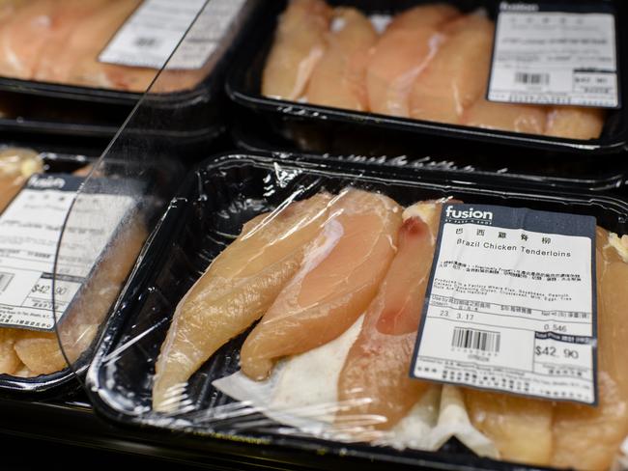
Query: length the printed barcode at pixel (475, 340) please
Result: Roughly 1.7 cm
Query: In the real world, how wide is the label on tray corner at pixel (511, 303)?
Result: Roughly 6.6 cm
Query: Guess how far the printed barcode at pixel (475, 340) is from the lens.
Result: Roughly 40.3 cm
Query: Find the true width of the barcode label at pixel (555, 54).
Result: Roughly 6.4 cm
